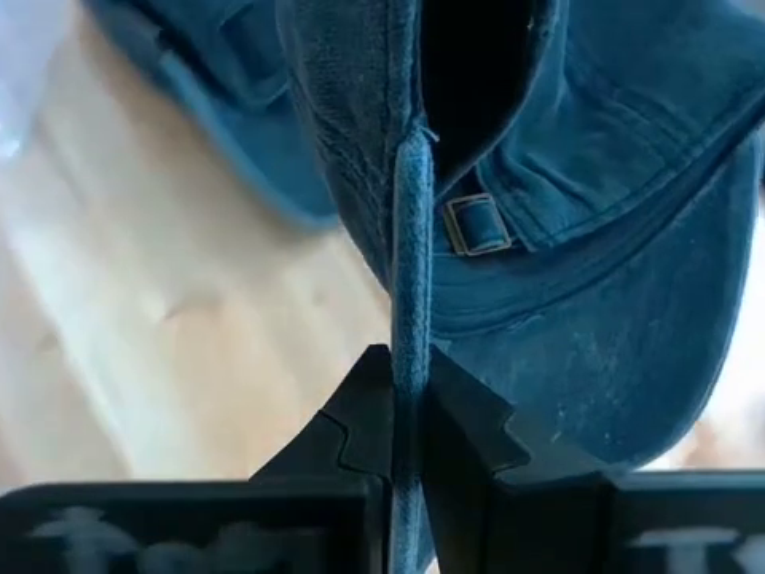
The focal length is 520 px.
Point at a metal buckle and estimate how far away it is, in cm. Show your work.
Position in the image: (474, 224)
Edge pixels: (469, 194), (484, 254)
Span in the image = √((484 - 469)² + (254 - 194)²) = 62 px
Actual span ≈ 2.1 cm
Depth = focal length × actual span / span in the image = 520 × 2.1 / 62 = 17.6 cm
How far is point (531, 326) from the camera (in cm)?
17.8
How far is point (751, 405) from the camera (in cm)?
41.1
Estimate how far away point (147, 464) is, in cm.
28.2
